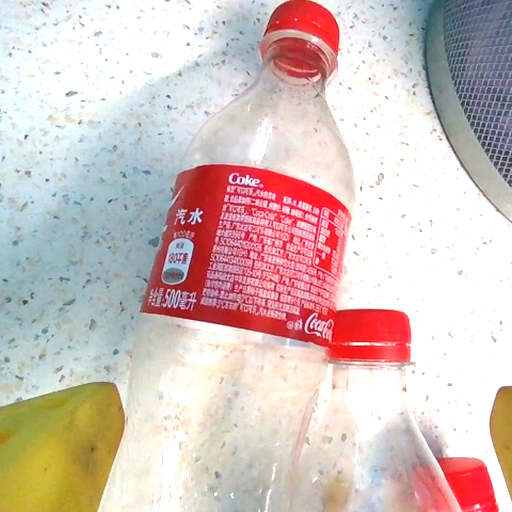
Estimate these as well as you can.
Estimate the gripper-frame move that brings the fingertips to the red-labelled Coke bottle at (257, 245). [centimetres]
1.3 to the left, 2.4 up and 3.4 forward

